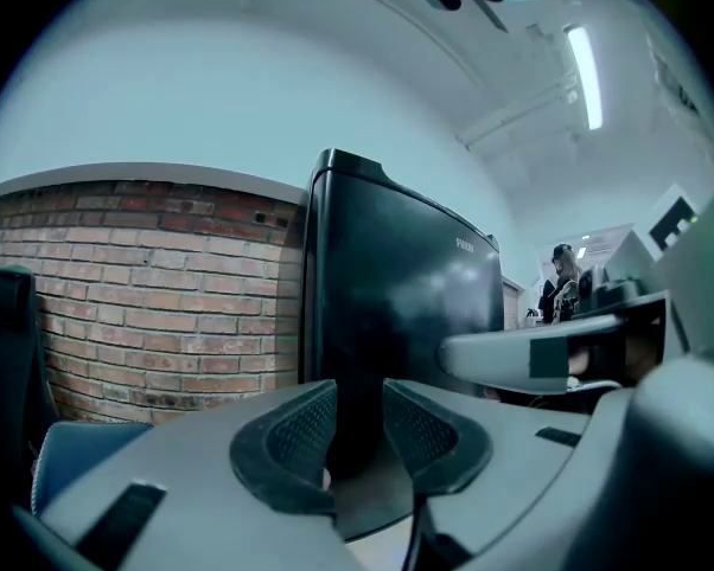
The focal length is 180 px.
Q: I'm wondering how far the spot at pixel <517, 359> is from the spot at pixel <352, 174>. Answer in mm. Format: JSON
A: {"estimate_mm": 192}
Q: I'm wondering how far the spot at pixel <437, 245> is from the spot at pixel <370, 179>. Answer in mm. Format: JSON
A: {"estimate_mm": 108}
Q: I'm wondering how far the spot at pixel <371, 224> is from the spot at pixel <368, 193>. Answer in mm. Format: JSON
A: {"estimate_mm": 33}
